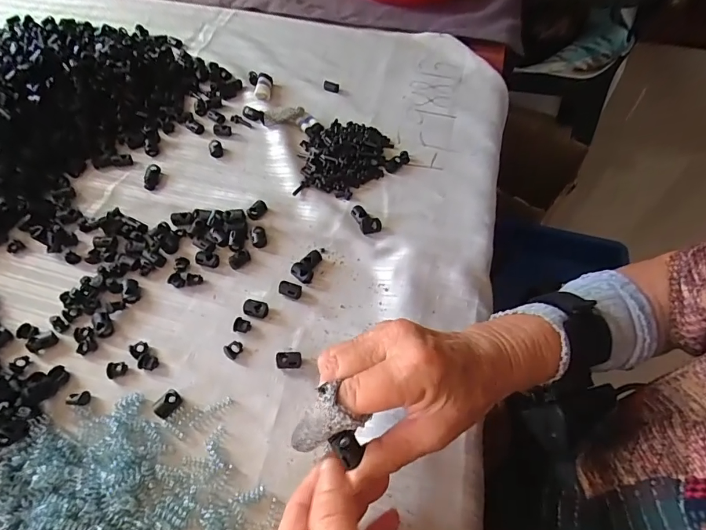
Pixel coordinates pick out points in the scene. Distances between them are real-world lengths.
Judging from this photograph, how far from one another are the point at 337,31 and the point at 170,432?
0.535 m

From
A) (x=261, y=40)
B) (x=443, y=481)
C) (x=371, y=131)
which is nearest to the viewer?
(x=443, y=481)

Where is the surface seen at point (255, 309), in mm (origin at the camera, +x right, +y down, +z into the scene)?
(-83, 38, 358)

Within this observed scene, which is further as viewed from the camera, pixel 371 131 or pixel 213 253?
pixel 371 131

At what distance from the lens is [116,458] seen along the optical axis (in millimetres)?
279

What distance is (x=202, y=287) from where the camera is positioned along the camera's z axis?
14.79 inches

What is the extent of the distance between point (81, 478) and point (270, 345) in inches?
5.85

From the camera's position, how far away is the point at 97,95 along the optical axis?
0.473m

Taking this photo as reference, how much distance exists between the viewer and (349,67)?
545 mm

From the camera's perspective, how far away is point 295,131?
0.487 metres

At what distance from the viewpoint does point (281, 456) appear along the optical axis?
0.295 meters

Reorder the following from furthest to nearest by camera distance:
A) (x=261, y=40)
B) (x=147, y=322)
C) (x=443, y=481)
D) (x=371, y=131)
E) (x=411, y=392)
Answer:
(x=261, y=40) > (x=371, y=131) > (x=147, y=322) > (x=443, y=481) > (x=411, y=392)

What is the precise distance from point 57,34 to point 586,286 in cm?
68.5

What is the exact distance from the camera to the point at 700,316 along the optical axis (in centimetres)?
26.1

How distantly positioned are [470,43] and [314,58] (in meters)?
0.202

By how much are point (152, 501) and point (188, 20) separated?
63.5 cm

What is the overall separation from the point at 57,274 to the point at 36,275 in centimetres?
1.8

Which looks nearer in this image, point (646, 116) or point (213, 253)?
point (213, 253)

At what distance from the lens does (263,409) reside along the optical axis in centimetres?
31.4

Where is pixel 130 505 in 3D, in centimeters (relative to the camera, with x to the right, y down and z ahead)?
(-14.1, 15.2, 26.6)

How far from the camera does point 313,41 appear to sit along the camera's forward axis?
1.883ft

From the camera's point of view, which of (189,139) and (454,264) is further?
(189,139)

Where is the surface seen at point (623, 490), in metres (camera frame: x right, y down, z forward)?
(0.160, 0.133, 0.249)
